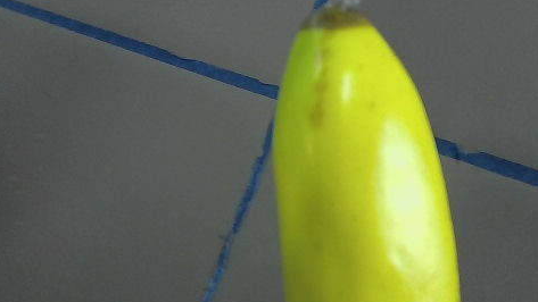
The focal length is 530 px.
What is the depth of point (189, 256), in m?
0.378
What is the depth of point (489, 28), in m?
0.345
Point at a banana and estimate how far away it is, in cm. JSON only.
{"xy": [372, 277], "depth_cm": 10.4}
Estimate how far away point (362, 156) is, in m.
0.107
